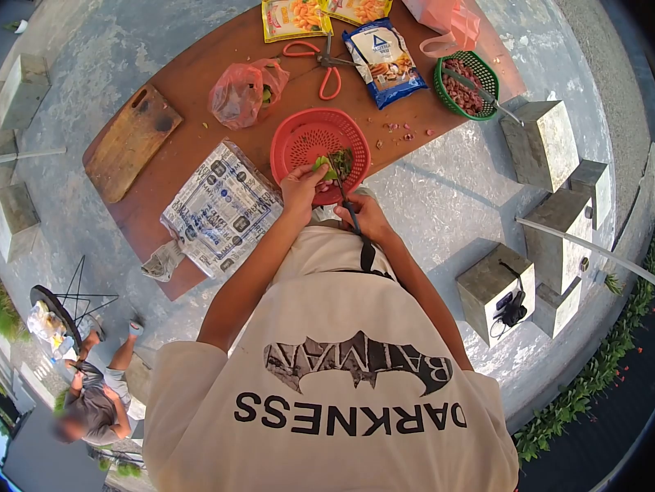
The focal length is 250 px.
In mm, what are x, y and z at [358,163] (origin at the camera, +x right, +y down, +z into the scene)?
(80, -206, 603)

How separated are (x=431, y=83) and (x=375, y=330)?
66.4cm

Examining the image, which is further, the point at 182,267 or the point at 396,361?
the point at 182,267

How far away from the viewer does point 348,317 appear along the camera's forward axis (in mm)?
321

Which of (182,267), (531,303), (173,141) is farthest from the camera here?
(531,303)

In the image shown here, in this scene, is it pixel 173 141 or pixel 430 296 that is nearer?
pixel 430 296

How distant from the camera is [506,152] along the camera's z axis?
1.417m

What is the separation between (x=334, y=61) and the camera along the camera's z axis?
52.0 cm

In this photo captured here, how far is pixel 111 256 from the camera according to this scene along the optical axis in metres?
1.322

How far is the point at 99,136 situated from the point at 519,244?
2.734 meters

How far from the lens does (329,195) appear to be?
2.081 feet

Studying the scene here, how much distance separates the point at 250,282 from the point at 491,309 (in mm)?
1604

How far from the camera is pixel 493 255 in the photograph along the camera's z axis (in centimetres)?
161.5

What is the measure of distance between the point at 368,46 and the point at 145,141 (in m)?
0.647

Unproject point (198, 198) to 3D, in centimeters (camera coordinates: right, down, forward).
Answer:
(-34.8, -12.9, 61.0)

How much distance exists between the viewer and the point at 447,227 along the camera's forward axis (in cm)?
156.9

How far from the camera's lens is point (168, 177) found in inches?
22.81

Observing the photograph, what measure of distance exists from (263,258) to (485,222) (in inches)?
68.55

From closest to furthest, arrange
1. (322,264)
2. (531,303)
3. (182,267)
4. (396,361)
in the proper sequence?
(396,361) → (322,264) → (182,267) → (531,303)

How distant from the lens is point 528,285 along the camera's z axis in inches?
53.10

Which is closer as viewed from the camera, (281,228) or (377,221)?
(281,228)

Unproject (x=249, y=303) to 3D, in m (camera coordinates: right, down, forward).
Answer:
(-0.130, 0.097, 0.398)

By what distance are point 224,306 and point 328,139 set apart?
1.540ft
